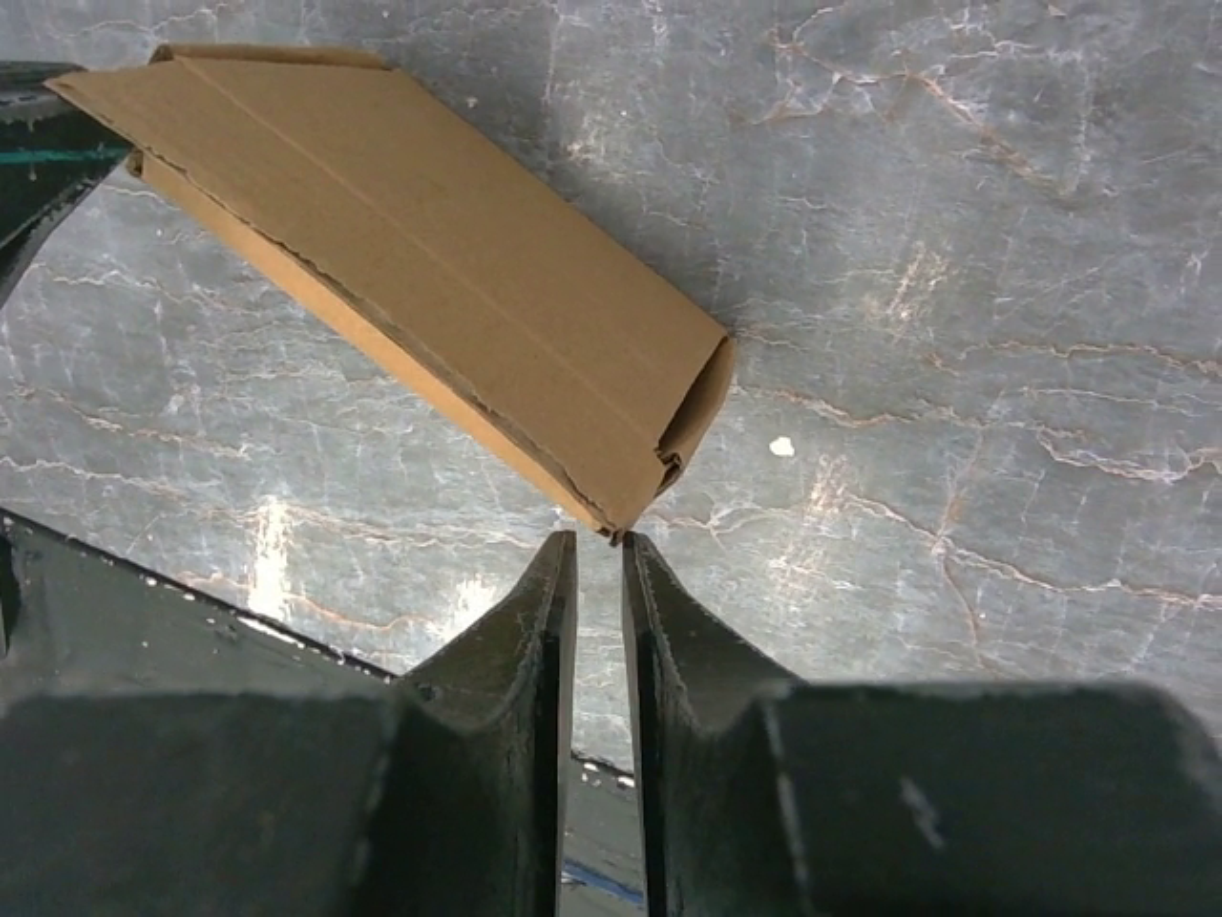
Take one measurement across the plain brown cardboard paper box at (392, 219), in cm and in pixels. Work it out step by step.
Actual span ≈ 13.8 cm
Opposite edges: (171, 46), (691, 454)
Span in the image = √((691 - 171)² + (454 - 46)²) = 661 px
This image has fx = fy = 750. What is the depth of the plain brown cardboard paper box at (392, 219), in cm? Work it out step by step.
Distance from the camera = focal length · actual span / span in the image = 750 · 13.8 / 661 = 15.7 cm
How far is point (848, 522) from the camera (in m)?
0.23
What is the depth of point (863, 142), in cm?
19.2
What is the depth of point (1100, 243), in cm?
18.7
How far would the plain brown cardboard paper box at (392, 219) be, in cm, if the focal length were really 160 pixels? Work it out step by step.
Distance from the camera = focal length · actual span / span in the image = 160 · 13.8 / 661 = 3.3 cm
